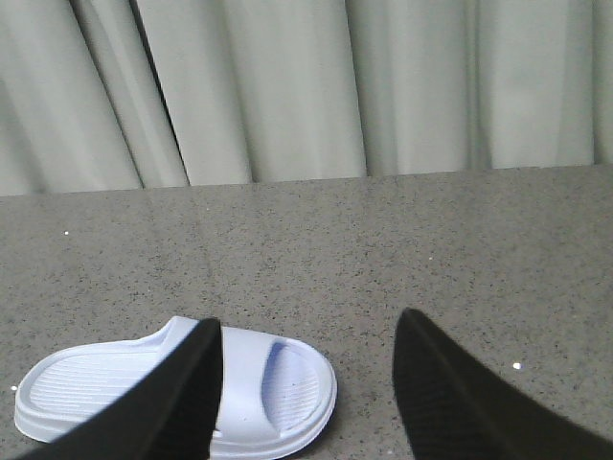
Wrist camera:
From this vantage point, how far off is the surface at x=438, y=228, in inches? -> Somewhere near 21 in.
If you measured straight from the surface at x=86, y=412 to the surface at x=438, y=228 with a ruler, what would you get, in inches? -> Just about 15 in.
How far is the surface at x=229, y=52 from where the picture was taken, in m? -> It's about 0.62 m away.
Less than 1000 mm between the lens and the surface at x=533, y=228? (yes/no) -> Yes.
